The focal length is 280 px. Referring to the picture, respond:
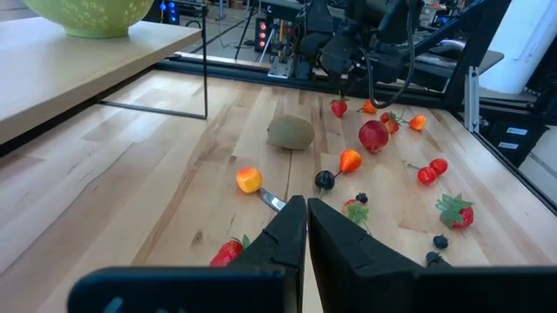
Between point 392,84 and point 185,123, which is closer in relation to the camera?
point 185,123

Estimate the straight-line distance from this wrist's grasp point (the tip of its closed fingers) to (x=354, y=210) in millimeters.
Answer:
232

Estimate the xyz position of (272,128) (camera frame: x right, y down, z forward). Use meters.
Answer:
(-0.013, -0.048, 0.434)

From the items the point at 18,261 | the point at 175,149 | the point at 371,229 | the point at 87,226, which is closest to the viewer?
the point at 18,261

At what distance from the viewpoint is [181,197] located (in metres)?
0.325

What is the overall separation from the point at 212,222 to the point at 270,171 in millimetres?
116

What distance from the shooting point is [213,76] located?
0.691 m

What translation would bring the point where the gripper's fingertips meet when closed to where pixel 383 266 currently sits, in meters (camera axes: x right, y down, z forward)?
(0.011, 0.003, -0.052)

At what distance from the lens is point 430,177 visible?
1.299 ft

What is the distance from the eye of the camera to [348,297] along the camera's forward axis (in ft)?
0.203

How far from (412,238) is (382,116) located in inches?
12.75

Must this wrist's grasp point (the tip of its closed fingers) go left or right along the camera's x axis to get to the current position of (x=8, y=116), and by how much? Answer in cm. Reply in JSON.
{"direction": "left", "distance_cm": 16.4}

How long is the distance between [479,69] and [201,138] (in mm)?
634

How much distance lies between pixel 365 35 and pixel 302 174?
27.1 cm

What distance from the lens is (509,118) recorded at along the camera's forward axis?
681mm

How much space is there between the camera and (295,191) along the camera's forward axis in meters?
0.359

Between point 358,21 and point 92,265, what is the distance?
48.5cm

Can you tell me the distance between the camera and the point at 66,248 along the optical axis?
0.832 ft

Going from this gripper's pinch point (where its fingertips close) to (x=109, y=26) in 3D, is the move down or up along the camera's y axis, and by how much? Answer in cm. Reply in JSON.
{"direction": "up", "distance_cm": 16.1}

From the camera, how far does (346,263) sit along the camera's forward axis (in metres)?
0.062

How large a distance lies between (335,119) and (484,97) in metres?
0.463

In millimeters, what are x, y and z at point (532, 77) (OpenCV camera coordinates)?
(2583, -840, 2868)

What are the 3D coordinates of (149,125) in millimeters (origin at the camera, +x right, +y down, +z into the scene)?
(-214, -55, 455)

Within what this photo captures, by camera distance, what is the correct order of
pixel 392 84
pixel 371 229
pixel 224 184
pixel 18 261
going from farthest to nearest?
1. pixel 392 84
2. pixel 224 184
3. pixel 371 229
4. pixel 18 261

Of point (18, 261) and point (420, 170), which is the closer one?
point (18, 261)

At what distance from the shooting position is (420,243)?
0.308m

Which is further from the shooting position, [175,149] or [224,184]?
[175,149]
